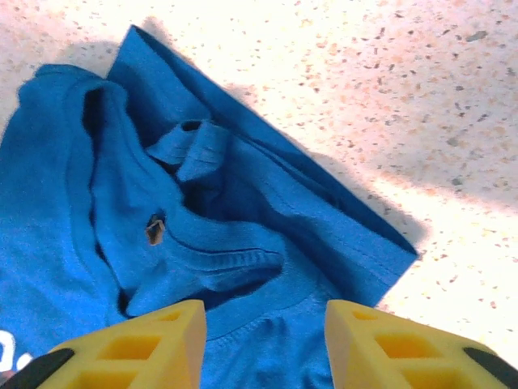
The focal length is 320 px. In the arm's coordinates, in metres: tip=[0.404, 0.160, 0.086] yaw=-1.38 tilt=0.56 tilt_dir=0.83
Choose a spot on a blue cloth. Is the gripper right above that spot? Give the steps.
Blue cloth: pixel (267, 239)
Going straight down, the gripper lands at: (299, 278)
Offset right in the picture ≈ -0.015 m
Offset up in the picture ≈ 0.015 m
Picture right, in the arm's axes = (cos(yaw), sin(yaw)) = (cos(-1.38), sin(-1.38)) = (0.190, -0.982)
Picture up, in the arm's axes = (-sin(yaw), cos(yaw)) = (0.982, 0.190)
Move = offset right · picture right + offset up · picture up = -0.015 · (0.190, -0.982) + 0.015 · (0.982, 0.190) = (0.012, 0.018) m
Goal = tip + move = (0.404, 0.160) + (0.012, 0.018) = (0.416, 0.178) m
Distance to move = √(0.012² + 0.018²) = 0.022 m
Lined up (within 0.02 m)? 0.022 ≥ 0.02, so no
